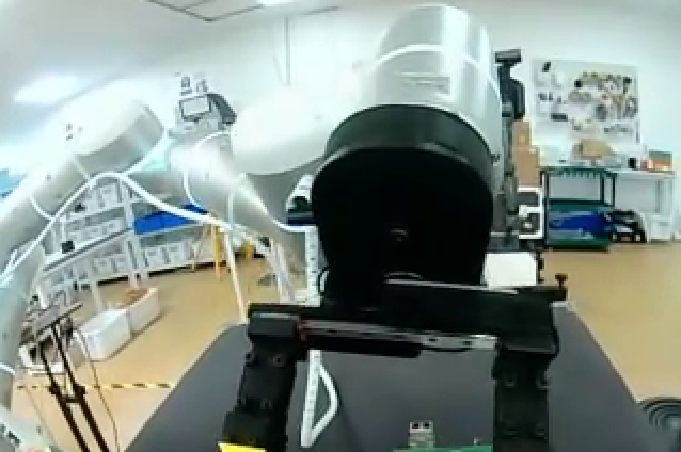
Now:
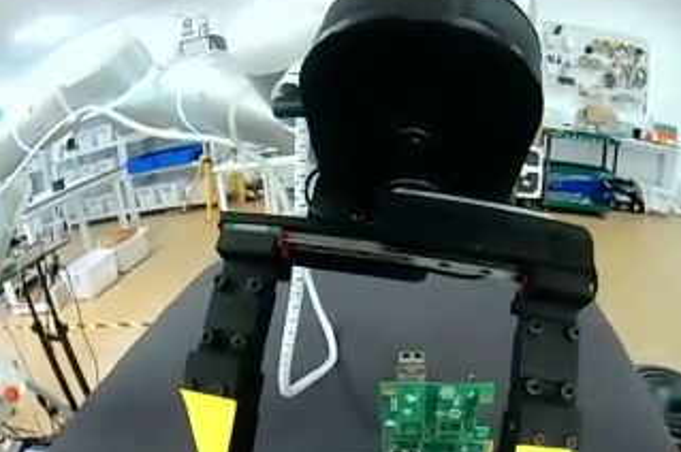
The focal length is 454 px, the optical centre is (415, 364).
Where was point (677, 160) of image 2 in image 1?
[674, 186]
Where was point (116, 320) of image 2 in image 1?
[131, 381]
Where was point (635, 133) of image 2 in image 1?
[630, 163]
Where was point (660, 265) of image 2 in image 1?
[666, 294]
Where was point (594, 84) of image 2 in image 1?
[586, 117]
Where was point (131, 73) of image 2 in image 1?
[144, 141]
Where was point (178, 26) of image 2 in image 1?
[176, 85]
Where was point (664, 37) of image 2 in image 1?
[651, 62]
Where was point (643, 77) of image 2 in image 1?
[634, 106]
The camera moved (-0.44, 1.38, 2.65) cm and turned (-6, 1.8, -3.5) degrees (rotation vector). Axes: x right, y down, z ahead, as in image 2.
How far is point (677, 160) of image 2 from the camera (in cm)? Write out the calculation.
Same point in image 1: (674, 186)
Lens distortion: too large to triangulate
Depth ≈ 383.3 cm
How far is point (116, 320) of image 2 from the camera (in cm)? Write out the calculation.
Same point in image 1: (131, 381)
Lens distortion: too large to triangulate
Depth ≈ 221.3 cm
